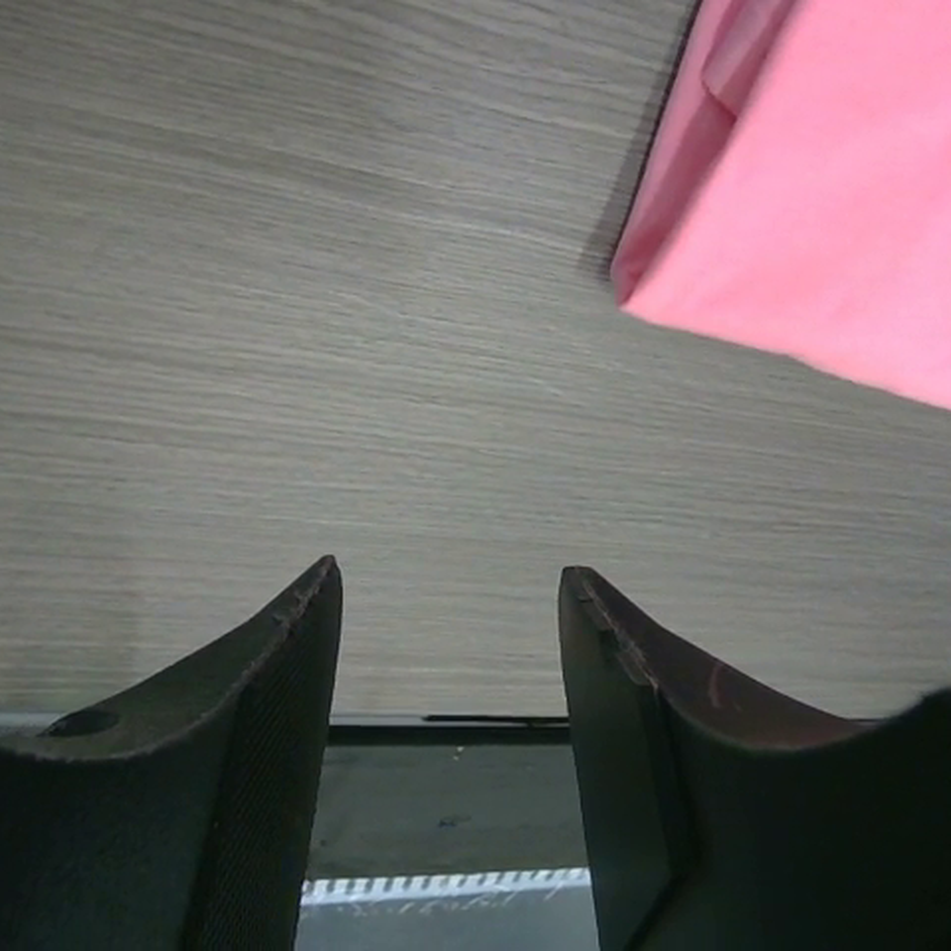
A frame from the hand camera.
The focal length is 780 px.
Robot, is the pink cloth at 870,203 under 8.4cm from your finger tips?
No
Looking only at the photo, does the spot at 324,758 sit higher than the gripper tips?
No
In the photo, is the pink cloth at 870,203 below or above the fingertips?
Above
